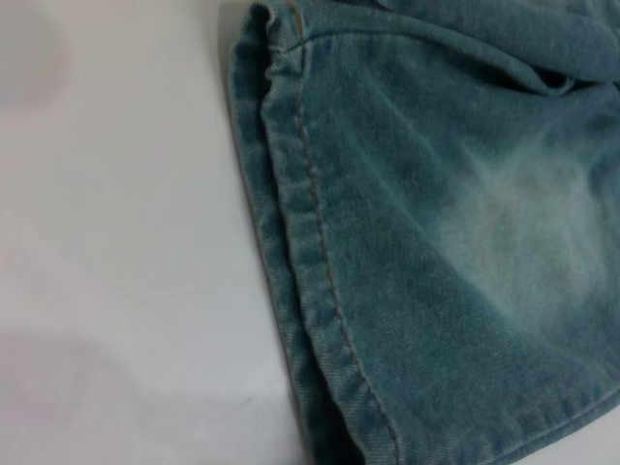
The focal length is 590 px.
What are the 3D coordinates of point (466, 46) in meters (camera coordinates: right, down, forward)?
(0.066, -0.077, 0.243)

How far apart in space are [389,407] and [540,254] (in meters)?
0.128

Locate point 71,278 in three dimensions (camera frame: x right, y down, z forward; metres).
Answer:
(-0.053, 0.010, 0.136)

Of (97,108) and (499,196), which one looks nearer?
(97,108)

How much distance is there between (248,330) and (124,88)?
72mm

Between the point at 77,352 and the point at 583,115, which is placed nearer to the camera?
the point at 77,352

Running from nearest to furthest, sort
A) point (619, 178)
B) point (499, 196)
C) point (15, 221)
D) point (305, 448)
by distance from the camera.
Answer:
point (15, 221)
point (305, 448)
point (499, 196)
point (619, 178)

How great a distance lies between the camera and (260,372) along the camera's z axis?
0.548 ft

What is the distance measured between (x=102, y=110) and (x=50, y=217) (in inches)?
1.18

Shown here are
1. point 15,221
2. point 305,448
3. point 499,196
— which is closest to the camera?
point 15,221

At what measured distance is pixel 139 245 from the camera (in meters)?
0.148

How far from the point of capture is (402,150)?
216mm

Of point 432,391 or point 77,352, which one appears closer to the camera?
point 77,352

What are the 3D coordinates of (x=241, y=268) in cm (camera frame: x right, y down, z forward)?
(-1.8, 1.0, 16.7)

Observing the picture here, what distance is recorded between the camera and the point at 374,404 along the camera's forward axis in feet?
0.605

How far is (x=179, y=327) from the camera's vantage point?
152mm

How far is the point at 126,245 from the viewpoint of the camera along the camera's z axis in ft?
0.478

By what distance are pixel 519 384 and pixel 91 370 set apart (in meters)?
0.173

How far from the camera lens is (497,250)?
0.251 m

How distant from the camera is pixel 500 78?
0.869 feet

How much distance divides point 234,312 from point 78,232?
47 mm

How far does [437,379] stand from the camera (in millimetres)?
208

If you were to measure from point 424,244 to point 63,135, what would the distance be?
0.419ft
